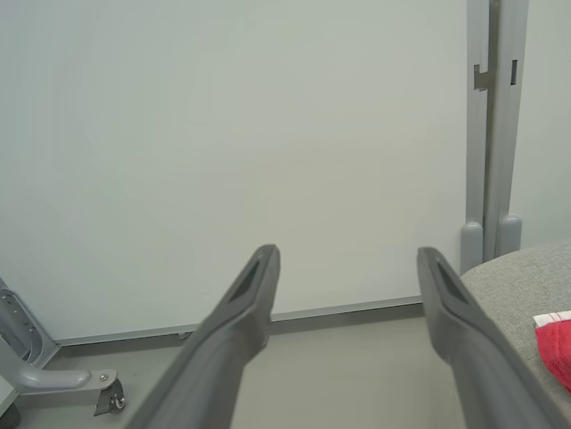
Compute the depth of pixel (111, 400) in camera coordinates. Tell me briefly. -> Roughly 71.5 cm.
Compute the depth of pixel (66, 385) in camera coordinates. Tell me briefly. -> Roughly 73.7 cm.
Compute the depth of pixel (253, 223) in camera coordinates. Tell me briefly. -> Roughly 63.1 cm.
Compute the depth of pixel (154, 4) in camera coordinates. Tell me briefly. -> Roughly 49.1 cm.
Compute the depth of pixel (84, 288) in camera coordinates. Tell me briefly. -> Roughly 77.2 cm.
Compute the depth of pixel (347, 35) in camera coordinates. Tell me briefly. -> Roughly 46.6 cm.
If I'm looking through this camera, how far away is pixel (543, 369)? Tell me briefly. -> About 22.5 cm.
Let me check the distance from pixel (253, 223) to pixel (84, 288). Tell me briefly. -> Around 41.0 cm, point to point.
